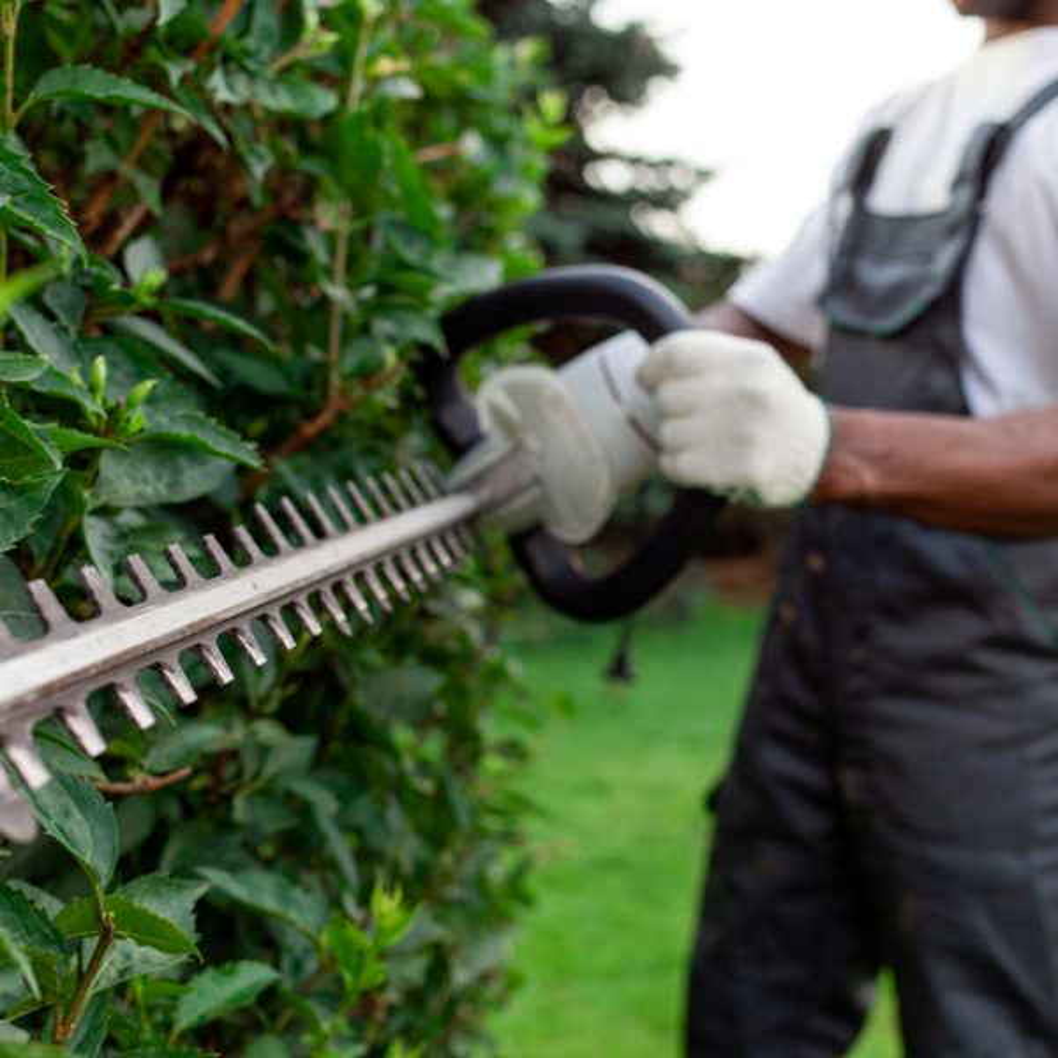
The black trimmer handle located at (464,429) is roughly 0.22m across.
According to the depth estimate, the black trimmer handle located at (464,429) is 1.40m from the camera.
